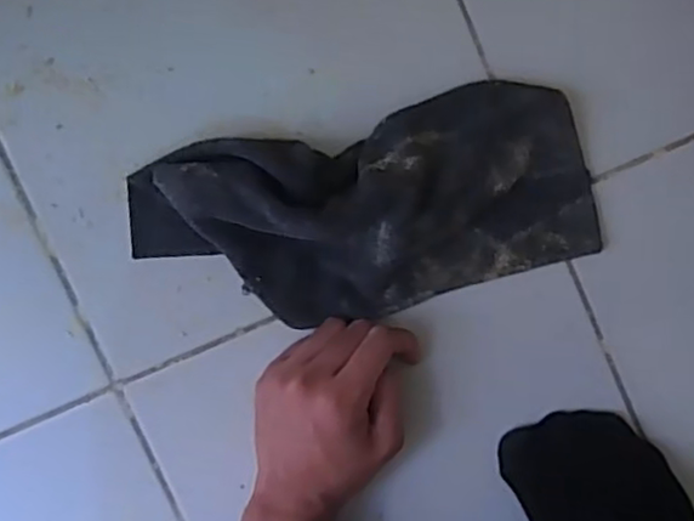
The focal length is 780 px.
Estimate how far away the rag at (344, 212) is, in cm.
46.6
